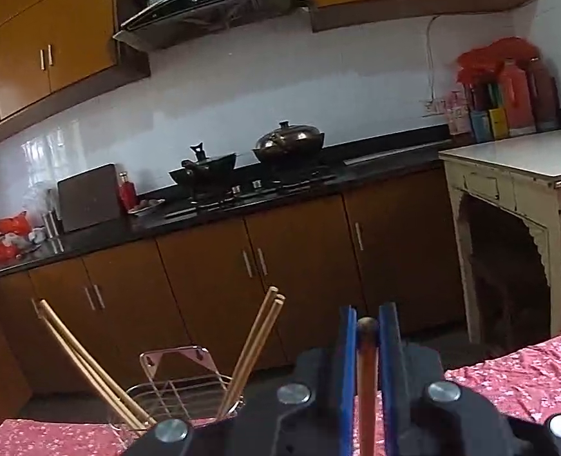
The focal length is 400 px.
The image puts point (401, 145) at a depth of 1.89 m.
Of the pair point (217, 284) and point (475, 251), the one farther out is point (217, 284).
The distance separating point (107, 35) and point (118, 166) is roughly 0.72 m.
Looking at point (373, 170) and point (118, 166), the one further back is point (118, 166).
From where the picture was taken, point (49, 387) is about 1.75 m away.
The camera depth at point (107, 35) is 1.53 m.
